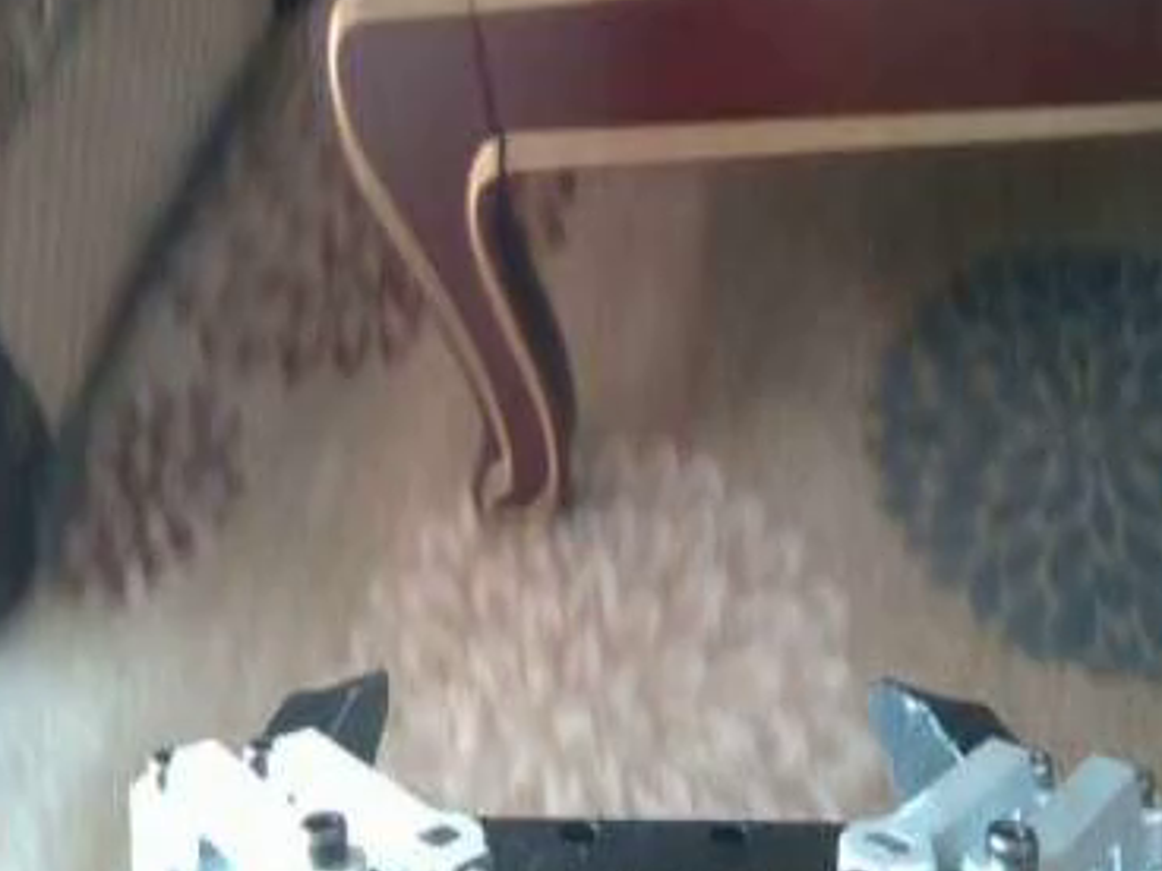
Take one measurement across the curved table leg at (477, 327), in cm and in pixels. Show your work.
Real span ≈ 35.7 cm
Endpoints: (387, 24), (530, 505)
Apparent span = √((530 − 387)² + (505 − 24)²) = 502 px
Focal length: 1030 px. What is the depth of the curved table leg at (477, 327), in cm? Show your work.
Depth = focal length × real span ÷ apparent span = 1030 × 35.7 ÷ 502 = 73.2 cm
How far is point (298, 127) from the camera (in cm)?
133.1
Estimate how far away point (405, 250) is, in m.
0.744
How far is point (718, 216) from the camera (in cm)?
109.3
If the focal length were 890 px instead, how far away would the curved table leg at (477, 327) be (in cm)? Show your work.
Depth = focal length × real span ÷ apparent span = 890 × 35.7 ÷ 502 = 63.3 cm
